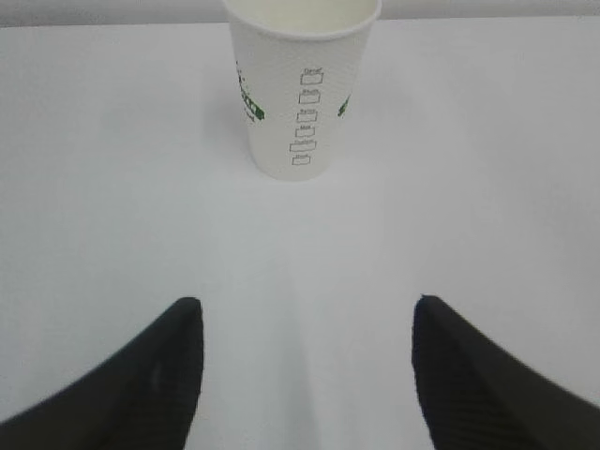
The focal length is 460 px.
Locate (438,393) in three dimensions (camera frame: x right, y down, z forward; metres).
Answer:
(0.029, 0.039, 0.098)

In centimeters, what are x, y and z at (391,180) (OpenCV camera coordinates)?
(6.4, -2.1, 32.4)

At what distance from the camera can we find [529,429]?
65mm

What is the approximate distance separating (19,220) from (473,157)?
30.8cm

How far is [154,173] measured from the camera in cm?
31.3

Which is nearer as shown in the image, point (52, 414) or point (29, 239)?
point (52, 414)

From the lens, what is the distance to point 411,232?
294 mm

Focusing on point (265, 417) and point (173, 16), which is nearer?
point (265, 417)

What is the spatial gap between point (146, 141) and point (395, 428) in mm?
247

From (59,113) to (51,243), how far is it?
12.5 centimetres

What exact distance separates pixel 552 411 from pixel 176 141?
0.307m

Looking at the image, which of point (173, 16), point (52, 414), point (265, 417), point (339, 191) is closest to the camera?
point (52, 414)

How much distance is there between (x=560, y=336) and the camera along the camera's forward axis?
0.250 metres

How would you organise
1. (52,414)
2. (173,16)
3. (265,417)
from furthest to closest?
(173,16) > (265,417) > (52,414)

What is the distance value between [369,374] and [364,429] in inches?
1.03

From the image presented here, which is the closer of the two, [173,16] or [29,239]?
[29,239]

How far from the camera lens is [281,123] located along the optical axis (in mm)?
272

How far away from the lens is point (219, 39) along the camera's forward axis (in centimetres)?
43.4

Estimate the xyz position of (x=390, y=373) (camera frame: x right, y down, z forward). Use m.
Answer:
(0.045, 0.082, 0.231)

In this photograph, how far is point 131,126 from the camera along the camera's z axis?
34.4cm

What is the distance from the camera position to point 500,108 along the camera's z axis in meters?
0.388

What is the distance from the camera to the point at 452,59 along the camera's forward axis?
0.436 metres

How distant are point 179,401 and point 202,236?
0.189 meters
